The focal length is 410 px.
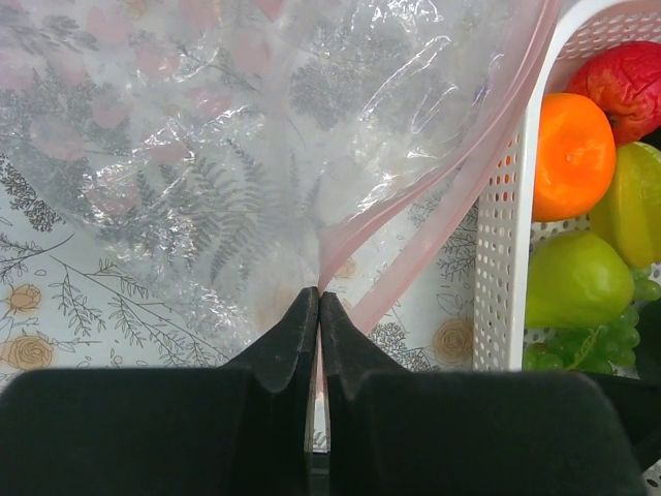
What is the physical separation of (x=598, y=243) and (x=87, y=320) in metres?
0.355

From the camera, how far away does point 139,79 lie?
0.858ft

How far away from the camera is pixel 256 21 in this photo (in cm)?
26.9

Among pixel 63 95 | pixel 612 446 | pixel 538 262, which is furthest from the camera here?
pixel 538 262

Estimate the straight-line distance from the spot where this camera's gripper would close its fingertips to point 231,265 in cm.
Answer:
15.7

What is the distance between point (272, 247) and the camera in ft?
0.969

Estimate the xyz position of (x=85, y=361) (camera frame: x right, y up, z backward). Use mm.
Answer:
(-168, -77, -284)

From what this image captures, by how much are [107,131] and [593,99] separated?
0.326m

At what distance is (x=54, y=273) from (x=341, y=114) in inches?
8.89

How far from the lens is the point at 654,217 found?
11.38 inches

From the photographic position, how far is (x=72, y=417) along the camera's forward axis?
0.102 ft

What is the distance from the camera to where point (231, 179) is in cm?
28.3

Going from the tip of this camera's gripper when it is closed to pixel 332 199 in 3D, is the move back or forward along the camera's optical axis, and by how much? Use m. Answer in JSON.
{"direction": "forward", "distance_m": 0.148}

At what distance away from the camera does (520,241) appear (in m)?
0.233

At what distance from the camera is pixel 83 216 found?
0.269m

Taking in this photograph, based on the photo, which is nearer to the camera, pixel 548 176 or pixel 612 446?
pixel 612 446

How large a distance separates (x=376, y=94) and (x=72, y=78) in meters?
0.201

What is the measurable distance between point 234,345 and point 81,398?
28.0cm

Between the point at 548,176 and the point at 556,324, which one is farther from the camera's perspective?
the point at 556,324

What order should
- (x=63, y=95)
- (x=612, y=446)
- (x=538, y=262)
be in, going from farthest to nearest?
(x=538, y=262)
(x=63, y=95)
(x=612, y=446)

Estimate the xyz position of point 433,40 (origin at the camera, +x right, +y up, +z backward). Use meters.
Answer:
(0.081, 0.153, -0.292)

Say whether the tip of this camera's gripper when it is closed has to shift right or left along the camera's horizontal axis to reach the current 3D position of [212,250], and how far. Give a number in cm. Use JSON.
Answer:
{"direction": "left", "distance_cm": 7.7}

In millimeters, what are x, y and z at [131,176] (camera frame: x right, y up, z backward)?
(-128, 51, -270)

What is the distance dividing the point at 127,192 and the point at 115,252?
0.042 m

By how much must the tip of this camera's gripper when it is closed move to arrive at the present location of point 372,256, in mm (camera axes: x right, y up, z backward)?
(39, 14, -161)

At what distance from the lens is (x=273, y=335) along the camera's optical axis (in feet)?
0.325

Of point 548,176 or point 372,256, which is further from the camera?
point 372,256
